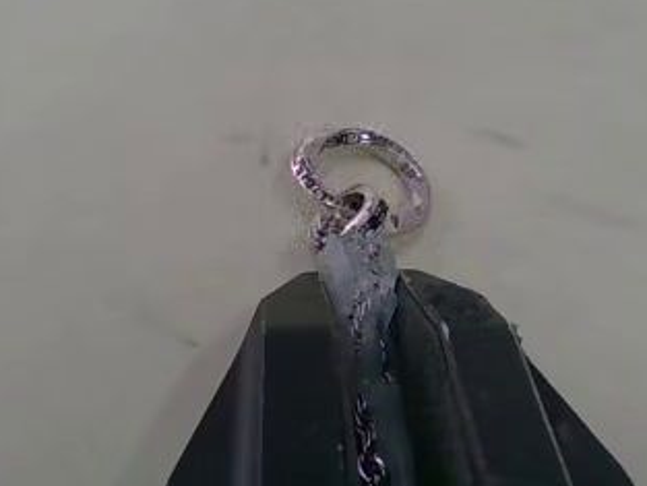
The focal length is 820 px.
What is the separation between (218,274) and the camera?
111 mm

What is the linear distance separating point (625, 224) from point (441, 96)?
36 millimetres

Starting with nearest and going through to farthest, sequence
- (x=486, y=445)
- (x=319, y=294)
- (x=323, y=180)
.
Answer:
(x=486, y=445) < (x=319, y=294) < (x=323, y=180)

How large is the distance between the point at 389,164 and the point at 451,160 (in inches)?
0.40

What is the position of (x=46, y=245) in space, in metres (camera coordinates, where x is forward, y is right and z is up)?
(0.112, -0.039, 0.000)

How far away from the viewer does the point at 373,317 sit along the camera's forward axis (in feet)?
0.31

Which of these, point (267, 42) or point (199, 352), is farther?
point (267, 42)

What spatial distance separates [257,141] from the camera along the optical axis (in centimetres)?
12.7

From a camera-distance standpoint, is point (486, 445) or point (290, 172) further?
point (290, 172)

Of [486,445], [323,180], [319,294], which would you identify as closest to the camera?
[486,445]

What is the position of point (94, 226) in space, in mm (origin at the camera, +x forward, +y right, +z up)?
(115, -33, 2)

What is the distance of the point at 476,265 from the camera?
11.5 centimetres

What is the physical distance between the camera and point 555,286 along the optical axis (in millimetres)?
114

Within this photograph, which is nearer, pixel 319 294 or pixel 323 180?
pixel 319 294

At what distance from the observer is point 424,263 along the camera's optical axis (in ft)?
0.38

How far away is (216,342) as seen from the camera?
10.5cm

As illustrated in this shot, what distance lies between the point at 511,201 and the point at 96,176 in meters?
0.06

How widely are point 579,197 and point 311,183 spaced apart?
41 millimetres

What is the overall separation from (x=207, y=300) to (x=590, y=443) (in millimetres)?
55

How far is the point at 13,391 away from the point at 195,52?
0.07 m

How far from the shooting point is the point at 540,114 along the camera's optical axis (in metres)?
0.14

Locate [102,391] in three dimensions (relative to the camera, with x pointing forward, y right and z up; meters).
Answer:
(0.099, -0.027, -0.018)

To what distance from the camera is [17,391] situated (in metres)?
0.10
